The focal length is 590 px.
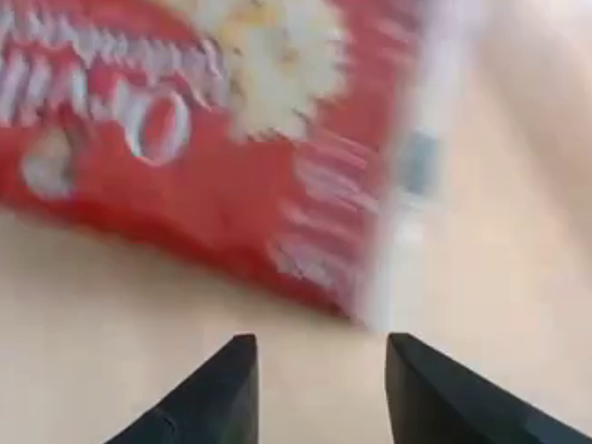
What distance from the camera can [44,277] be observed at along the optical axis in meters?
0.154

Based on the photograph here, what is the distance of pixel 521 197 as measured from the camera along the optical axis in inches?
6.94

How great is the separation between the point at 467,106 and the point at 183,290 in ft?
0.345

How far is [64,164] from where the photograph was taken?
131 millimetres

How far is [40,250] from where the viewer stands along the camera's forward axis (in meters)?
0.157

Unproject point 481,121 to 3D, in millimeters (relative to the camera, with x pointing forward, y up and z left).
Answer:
(187, 31, -57)

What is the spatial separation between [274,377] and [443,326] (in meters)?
0.047

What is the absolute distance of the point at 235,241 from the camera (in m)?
0.140

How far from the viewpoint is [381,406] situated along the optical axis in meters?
0.147

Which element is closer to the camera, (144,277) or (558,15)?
(144,277)

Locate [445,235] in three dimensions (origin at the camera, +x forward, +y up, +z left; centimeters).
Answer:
(16.9, -0.4, -4.2)

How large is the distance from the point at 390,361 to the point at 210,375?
1.35 inches

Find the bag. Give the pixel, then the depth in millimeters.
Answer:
(113, 97), 133 millimeters

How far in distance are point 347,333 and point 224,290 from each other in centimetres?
3.4

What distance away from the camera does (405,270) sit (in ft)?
0.534

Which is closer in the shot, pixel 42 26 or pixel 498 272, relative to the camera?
pixel 42 26

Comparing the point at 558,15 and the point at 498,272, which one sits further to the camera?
the point at 558,15

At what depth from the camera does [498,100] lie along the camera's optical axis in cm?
19.1
